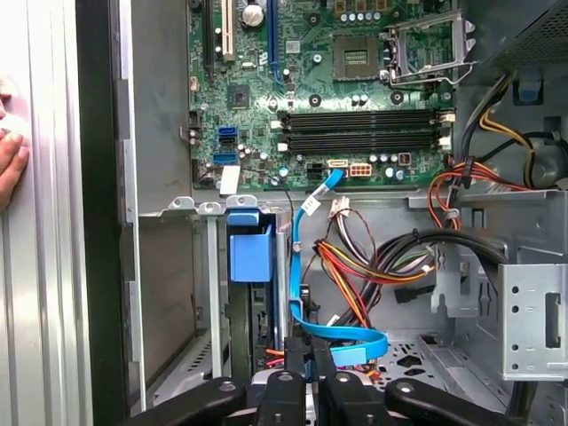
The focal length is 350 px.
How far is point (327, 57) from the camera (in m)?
0.325
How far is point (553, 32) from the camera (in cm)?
22.8
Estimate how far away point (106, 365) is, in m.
0.187
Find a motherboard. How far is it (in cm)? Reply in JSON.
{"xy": [296, 101], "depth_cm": 32.8}
